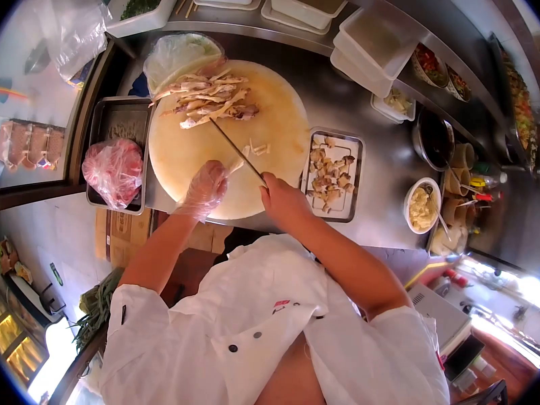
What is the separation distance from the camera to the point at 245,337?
21.2 cm

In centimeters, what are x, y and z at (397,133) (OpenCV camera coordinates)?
(53.8, -28.4, 71.9)

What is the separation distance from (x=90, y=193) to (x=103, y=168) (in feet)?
0.63

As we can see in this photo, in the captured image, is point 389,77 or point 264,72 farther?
point 264,72

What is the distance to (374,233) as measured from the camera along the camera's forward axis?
722 mm

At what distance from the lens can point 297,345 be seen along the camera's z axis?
0.673ft

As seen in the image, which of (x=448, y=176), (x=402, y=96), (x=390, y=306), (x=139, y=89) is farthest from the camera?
(x=448, y=176)

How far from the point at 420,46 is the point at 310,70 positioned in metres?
0.41

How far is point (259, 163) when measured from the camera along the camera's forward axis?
1.850 feet

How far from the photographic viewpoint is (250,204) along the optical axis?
1.956 feet

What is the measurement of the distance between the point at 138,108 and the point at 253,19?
46.4cm

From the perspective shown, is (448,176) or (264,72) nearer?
(264,72)

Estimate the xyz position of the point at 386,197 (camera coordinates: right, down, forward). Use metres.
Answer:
(0.462, -0.014, 0.734)

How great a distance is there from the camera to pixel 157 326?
0.23 meters

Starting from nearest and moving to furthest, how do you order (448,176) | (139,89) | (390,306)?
1. (390,306)
2. (139,89)
3. (448,176)

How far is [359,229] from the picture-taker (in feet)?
2.29

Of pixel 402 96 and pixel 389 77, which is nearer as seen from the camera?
pixel 389 77

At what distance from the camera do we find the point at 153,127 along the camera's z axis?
51.6 centimetres

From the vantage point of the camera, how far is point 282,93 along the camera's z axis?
529 mm

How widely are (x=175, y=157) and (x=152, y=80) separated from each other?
264 mm

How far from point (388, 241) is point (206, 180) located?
2.387 feet

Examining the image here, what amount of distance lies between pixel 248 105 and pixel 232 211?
300 millimetres

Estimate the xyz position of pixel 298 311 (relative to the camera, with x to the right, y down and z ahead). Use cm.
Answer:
(3.4, 13.2, 22.4)
